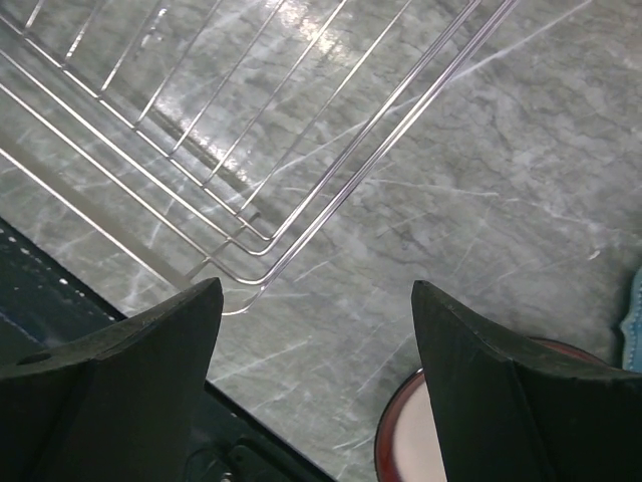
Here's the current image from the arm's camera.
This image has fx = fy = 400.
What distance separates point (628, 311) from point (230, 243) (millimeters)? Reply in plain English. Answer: Point (628, 311) and point (230, 243) are 299 mm apart.
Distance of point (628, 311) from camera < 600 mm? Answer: Yes.
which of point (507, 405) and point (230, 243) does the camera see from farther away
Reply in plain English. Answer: Given point (507, 405) and point (230, 243), the farther one from the lens is point (230, 243).
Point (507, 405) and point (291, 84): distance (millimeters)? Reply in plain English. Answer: In the real scene, point (507, 405) and point (291, 84) are separated by 249 mm, point to point.
